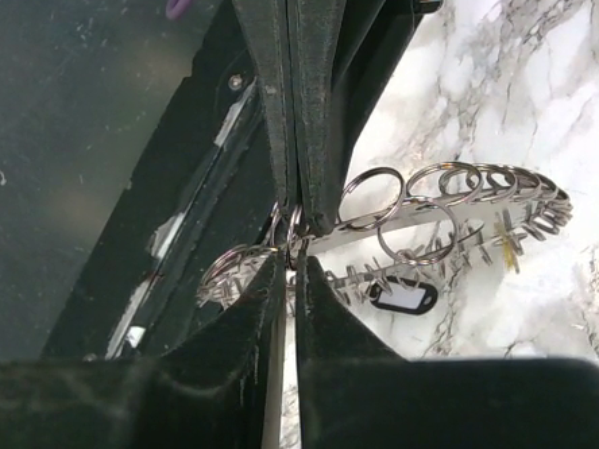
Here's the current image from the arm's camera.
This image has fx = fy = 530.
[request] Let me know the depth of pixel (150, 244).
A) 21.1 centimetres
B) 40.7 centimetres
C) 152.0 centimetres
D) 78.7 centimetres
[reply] B)
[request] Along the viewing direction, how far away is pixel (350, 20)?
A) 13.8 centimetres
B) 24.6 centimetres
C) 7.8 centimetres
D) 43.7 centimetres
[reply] A)
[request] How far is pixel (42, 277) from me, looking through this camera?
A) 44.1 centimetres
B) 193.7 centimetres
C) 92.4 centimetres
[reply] A)
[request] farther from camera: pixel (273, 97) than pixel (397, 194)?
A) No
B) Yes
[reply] A)
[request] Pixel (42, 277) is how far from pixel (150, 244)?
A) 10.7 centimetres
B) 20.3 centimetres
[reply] A)
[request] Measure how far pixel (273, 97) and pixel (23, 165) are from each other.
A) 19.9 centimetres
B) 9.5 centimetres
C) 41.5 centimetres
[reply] C)
